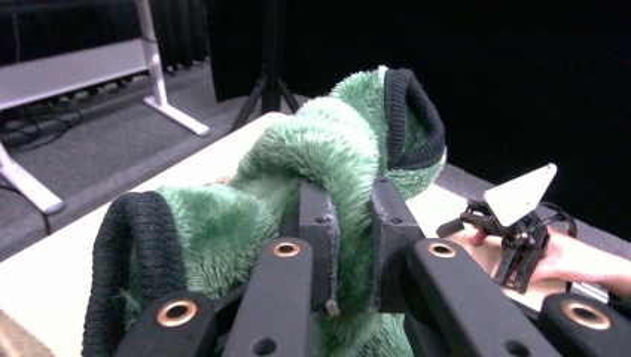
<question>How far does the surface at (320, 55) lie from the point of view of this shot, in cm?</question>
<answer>139.3 cm, roughly.</answer>
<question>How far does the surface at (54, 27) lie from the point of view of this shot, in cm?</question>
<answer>139.9 cm, roughly.</answer>
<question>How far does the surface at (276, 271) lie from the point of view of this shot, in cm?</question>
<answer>6.4 cm, roughly.</answer>
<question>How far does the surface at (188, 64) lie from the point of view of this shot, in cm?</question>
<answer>229.6 cm, roughly.</answer>
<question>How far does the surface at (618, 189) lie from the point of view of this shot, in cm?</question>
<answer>90.8 cm, roughly.</answer>
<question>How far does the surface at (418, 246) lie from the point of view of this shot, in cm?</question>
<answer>7.5 cm, roughly.</answer>
